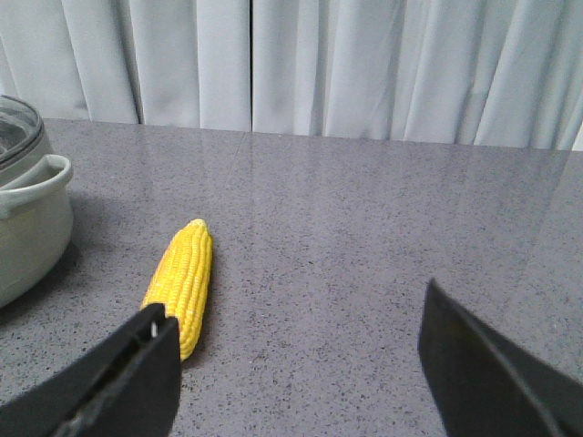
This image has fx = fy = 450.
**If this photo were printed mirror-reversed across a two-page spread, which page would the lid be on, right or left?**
Right

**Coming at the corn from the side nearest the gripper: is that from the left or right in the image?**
Right

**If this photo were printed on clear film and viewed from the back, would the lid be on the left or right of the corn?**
Right

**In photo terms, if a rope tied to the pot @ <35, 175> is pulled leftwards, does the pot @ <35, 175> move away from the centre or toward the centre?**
Away from the centre

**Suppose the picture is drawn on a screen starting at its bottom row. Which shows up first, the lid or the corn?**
The corn

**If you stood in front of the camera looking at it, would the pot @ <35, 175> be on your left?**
No

